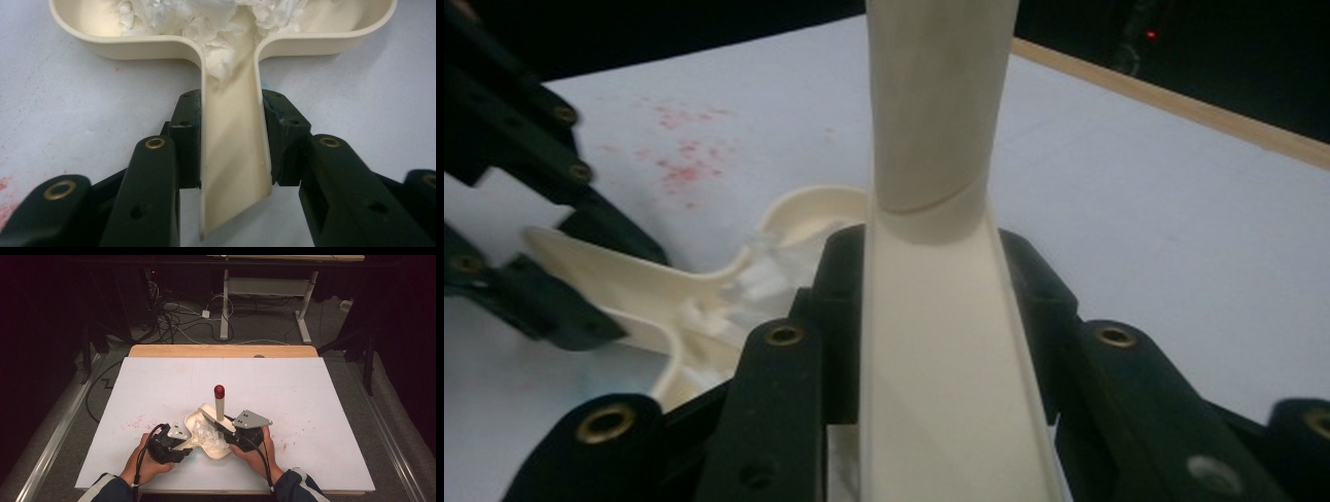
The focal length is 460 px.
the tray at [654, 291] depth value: 174 mm
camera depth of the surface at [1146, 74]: 1685 mm
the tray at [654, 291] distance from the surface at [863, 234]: 110 mm
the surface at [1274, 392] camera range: 173 mm
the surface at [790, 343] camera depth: 70 mm
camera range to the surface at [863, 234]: 105 mm
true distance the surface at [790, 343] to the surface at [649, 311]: 131 mm
